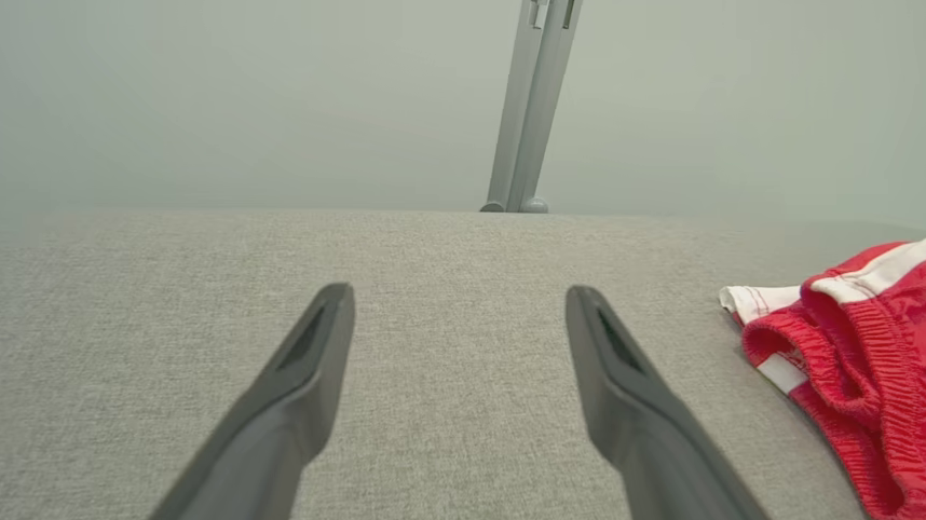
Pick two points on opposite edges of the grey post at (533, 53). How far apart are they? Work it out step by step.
Real span: about 7.1 cm
Endpoints: (514, 50), (568, 60)
Span in the image = sqrt((568 - 514)^2 + (60 - 50)^2) = 55 px
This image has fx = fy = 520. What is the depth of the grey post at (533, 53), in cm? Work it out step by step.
Depth = focal length * real span / span in the image = 520 * 7.1 / 55 = 67.1 cm
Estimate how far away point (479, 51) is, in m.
0.62
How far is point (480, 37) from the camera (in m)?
0.61
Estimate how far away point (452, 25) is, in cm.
60.3
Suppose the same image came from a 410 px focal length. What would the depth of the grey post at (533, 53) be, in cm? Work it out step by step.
Depth = focal length * real span / span in the image = 410 * 7.1 / 55 = 52.9 cm
